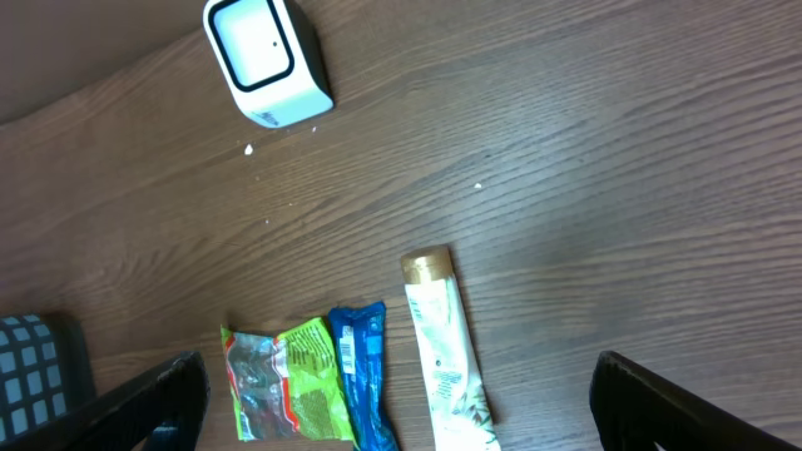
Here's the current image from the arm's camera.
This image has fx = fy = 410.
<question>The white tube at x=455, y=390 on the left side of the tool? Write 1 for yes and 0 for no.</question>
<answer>0</answer>
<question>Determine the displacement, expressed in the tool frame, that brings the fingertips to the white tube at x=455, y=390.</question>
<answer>5.3 cm to the right, then 22.7 cm down, then 20.8 cm forward</answer>
